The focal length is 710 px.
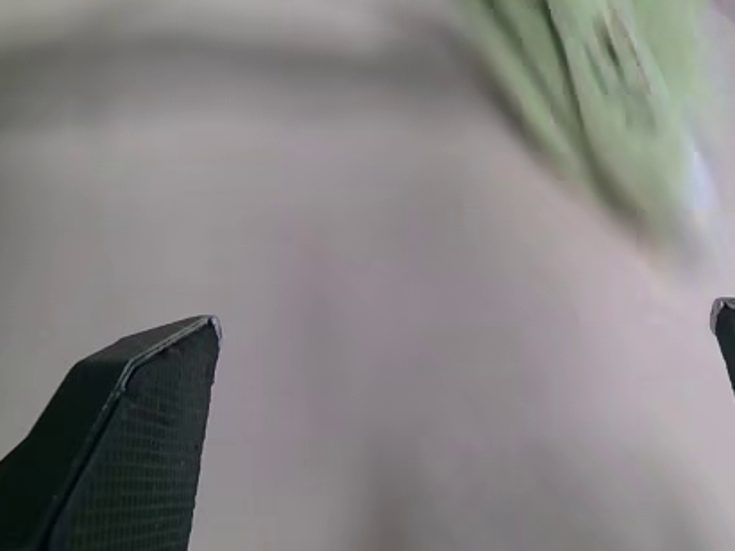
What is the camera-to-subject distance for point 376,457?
0.182 m

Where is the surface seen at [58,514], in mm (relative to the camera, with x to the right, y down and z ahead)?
(-26, 20, 59)

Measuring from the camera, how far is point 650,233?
11.47 inches

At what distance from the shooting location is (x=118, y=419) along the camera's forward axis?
6.9 centimetres

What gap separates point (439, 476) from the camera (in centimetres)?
18.1

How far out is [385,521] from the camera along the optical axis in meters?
0.169

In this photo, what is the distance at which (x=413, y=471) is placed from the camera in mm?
181

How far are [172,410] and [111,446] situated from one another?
16 millimetres

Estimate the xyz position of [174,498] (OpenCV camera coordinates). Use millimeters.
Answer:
(-22, 26, 83)

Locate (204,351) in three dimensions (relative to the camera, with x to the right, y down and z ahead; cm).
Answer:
(-2.2, 1.0, 9.7)

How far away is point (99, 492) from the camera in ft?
0.213

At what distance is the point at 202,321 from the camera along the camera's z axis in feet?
0.322

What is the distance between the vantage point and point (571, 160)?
31.8 cm

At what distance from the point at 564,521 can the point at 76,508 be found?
0.460ft
